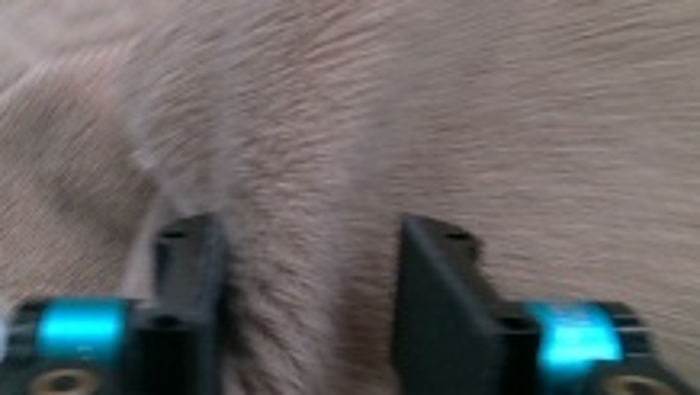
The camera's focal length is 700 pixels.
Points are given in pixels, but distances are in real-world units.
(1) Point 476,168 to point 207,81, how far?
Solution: 65 mm
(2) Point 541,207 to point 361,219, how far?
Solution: 51 mm
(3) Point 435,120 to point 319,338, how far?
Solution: 68 mm
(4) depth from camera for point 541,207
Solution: 165 mm
